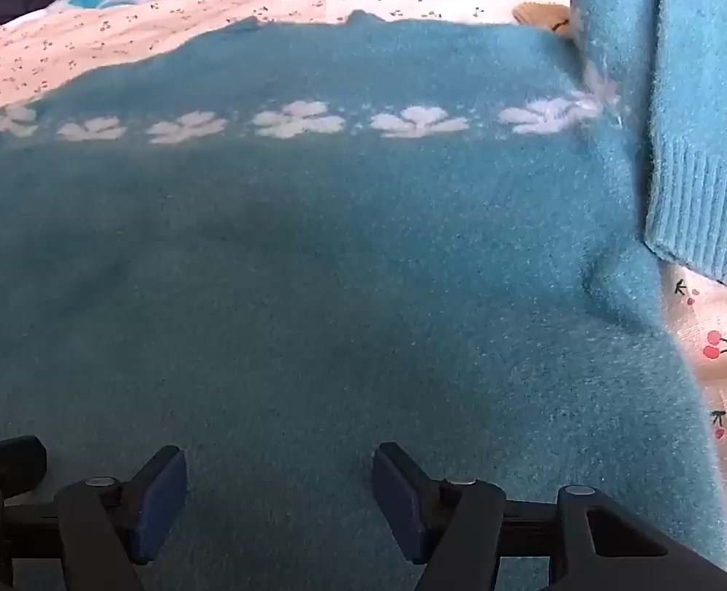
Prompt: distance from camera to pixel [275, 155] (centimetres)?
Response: 27.8 centimetres

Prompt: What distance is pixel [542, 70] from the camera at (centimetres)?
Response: 32.7 centimetres

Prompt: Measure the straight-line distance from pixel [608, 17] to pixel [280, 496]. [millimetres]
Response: 316 millimetres

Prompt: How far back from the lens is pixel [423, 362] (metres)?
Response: 0.188 metres

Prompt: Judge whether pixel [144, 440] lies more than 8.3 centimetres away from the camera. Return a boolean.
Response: true

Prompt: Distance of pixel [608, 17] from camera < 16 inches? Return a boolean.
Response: true

